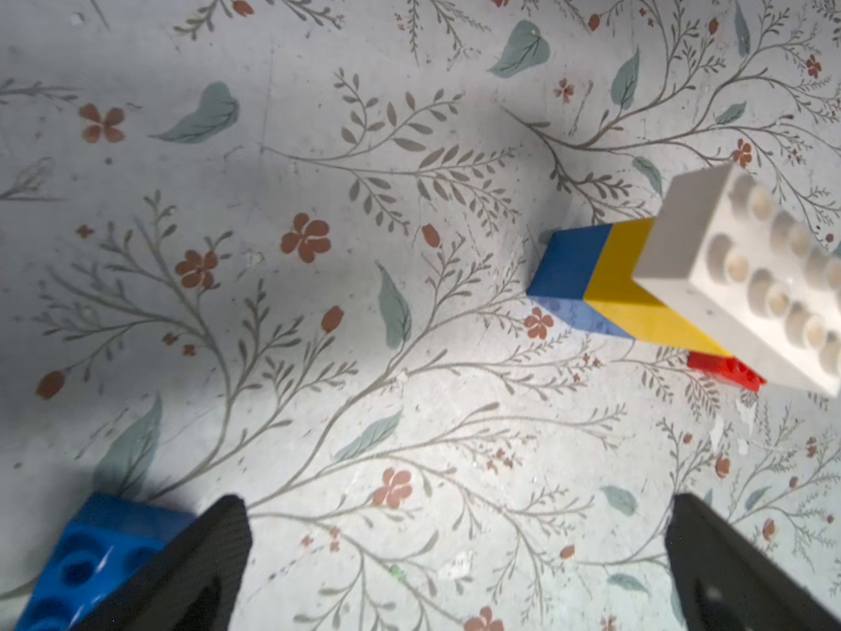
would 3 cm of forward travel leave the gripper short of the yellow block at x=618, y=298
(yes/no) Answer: Yes.
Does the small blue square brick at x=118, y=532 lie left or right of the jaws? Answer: Looks like left.
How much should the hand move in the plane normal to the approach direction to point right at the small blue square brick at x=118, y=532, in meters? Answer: It's 0.094 m left and 0.029 m down in the gripper's frame.
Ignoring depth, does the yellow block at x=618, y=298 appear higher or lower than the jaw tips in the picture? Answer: The yellow block at x=618, y=298 is higher in the picture.
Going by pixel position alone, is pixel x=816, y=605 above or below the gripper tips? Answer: In the image, pixel x=816, y=605 is below the gripper tips.
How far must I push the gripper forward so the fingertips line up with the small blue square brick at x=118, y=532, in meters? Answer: 0.015 m from the fingertips.
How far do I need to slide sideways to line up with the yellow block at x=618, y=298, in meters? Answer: Approximately 0.054 m right.
